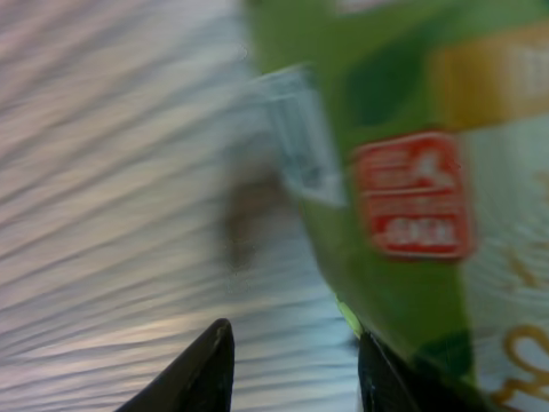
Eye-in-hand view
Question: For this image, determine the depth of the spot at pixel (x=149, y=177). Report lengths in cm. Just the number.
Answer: 10.7

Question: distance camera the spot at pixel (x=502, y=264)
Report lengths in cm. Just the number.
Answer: 5.8

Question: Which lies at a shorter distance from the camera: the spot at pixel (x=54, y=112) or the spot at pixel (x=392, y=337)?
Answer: spot at pixel (x=392, y=337)

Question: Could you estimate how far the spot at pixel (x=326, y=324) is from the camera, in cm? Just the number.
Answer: 11.5

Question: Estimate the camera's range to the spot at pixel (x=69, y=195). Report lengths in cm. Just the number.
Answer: 11.3

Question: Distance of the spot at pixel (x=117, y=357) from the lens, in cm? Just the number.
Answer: 13.4

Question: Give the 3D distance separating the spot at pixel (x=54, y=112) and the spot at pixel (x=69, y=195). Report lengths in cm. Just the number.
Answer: 2.4

